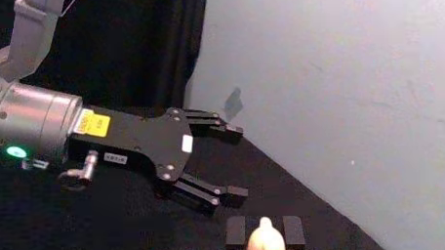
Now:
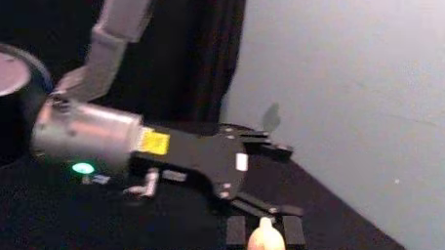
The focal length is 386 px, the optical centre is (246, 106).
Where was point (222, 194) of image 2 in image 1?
[164, 176]
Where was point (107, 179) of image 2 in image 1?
[47, 163]
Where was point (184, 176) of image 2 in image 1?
[125, 158]
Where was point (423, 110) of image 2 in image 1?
[376, 93]
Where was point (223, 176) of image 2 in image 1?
[167, 158]
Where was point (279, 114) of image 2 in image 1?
[241, 99]
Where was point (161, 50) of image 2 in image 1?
[120, 36]
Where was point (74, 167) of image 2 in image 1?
[9, 151]
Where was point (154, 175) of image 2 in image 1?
[93, 157]
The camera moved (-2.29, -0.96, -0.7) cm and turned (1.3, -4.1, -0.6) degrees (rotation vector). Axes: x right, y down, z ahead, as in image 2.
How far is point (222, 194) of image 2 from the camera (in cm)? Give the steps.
Same point in image 1: (164, 176)
Lens distortion: small
With the camera's turn undone = (164, 176) rotated by (-1.3, 4.1, 0.6) degrees = (191, 183)
Shift in x = 191 - 222 = -31 px
Pixels from centre = 191 - 246 = -55 px
Depth = (focal length * move right - pixels from centre * move ahead) / shift = (386 * (-2.29) - (-55) * (-0.7)) / (-31) = (-883.94 - 38.5) / (-31) = -922.44 / (-31) = 29.8 cm
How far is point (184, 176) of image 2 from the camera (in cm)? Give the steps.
Same point in image 1: (125, 158)
Lens distortion: small
With the camera's turn undone = (125, 158) rotated by (-1.3, 4.1, 0.6) degrees = (154, 165)
Shift in x = 154 - 184 = -30 px
Pixels from centre = 154 - 246 = -92 px
Depth = (focal length * move right - pixels from centre * move ahead) / shift = (386 * (-2.29) - (-92) * (-0.7)) / (-30) = (-883.94 - 64.4) / (-30) = -948.34 / (-30) = 31.6 cm
